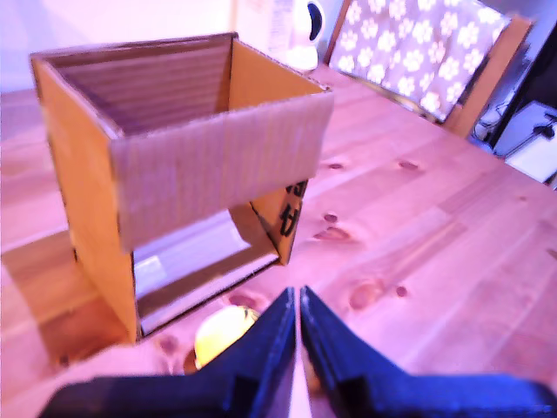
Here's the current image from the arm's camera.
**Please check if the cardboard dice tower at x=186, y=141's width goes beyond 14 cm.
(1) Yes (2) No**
(1)

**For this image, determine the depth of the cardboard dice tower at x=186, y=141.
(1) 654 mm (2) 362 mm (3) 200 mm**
(3)

